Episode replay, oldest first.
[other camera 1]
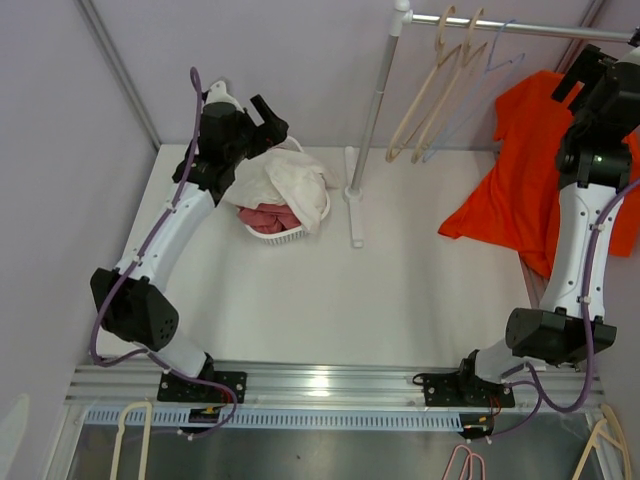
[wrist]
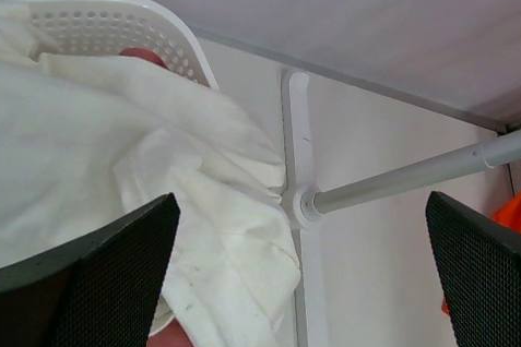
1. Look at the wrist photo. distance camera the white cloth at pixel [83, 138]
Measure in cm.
29.9
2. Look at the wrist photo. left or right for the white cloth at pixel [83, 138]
left
